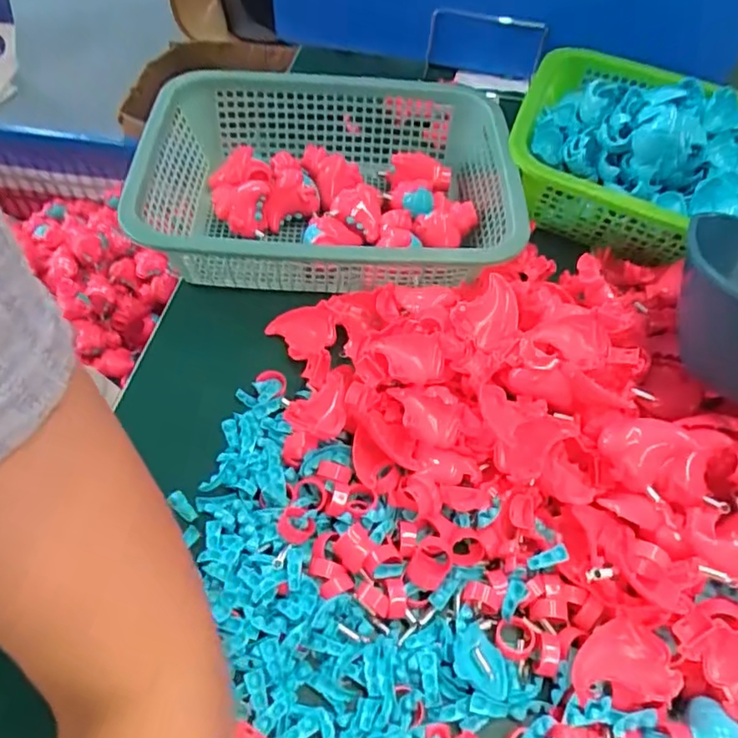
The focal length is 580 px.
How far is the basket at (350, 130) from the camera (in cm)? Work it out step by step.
Endpoints: (124, 182), (526, 200)
Real size ~ 40.4 cm
Size in pixels = sqrt((526 - 124)**2 + (200 - 182)**2) = 402 px
Depth = focal length * real size / size in pixels = 580 * 40.4 / 402 = 58.3 cm
